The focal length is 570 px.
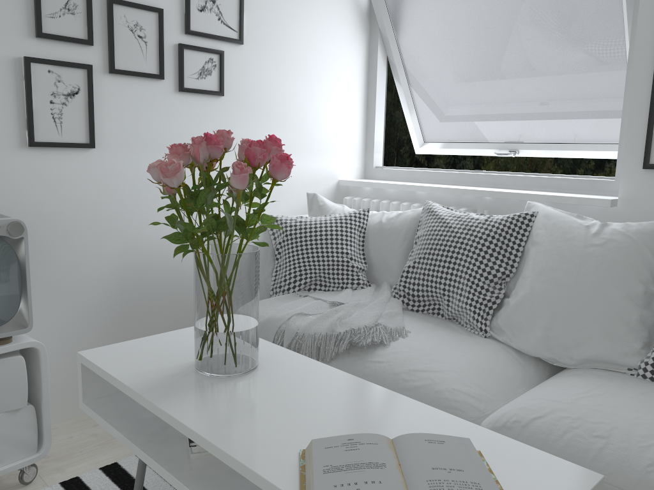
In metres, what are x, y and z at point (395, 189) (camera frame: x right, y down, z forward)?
(0.35, -0.28, 2.85)

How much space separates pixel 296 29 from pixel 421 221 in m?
1.16

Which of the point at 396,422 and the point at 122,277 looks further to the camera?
the point at 122,277

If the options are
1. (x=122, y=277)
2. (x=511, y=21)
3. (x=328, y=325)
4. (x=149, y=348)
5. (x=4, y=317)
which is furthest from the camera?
(x=511, y=21)

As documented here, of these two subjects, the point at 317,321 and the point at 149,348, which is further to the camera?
the point at 317,321

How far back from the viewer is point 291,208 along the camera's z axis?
2.91 m

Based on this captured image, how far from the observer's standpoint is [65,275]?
215cm

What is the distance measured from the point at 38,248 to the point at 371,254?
1302mm

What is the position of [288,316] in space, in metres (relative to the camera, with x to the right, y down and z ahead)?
(-0.14, 0.26, 2.03)

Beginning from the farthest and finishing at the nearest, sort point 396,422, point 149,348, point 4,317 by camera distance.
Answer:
point 4,317 > point 149,348 > point 396,422

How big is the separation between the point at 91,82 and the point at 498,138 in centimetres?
203

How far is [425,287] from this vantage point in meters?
2.18

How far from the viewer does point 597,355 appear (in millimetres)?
1681

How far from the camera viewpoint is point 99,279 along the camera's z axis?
2245 millimetres

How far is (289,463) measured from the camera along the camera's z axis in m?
1.01

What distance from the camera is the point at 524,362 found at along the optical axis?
1.82 m

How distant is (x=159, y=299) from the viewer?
8.02 feet

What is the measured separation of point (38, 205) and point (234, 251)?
0.99 metres

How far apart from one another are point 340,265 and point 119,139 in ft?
3.32

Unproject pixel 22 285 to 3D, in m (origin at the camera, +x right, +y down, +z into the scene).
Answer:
(-0.91, 0.12, 1.70)

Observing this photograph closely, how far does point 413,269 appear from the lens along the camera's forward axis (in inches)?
88.0

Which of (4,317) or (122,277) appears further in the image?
(122,277)

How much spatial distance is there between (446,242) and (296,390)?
1.05 meters
